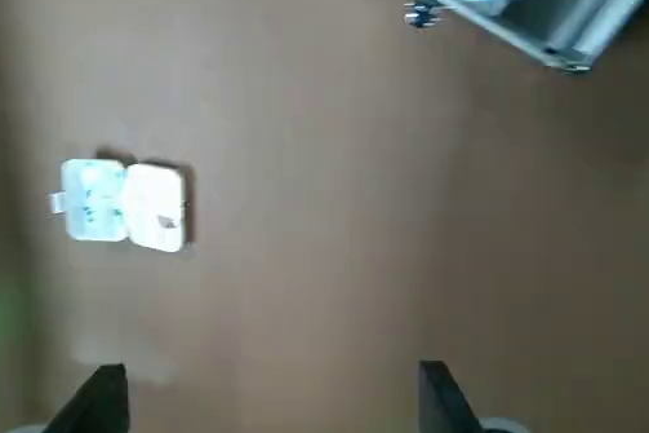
Looking down the gripper's axis, how far ahead of the tips is the metal first-aid case near [565, 25] (inches)?
12 in
From the camera's perspective on the wrist, up or down to point at the metal first-aid case near [565, 25]?
up
What lateral offset do the fingertips have to make up to be aligned with the metal first-aid case near [565, 25] (inches)?
right: 9 in
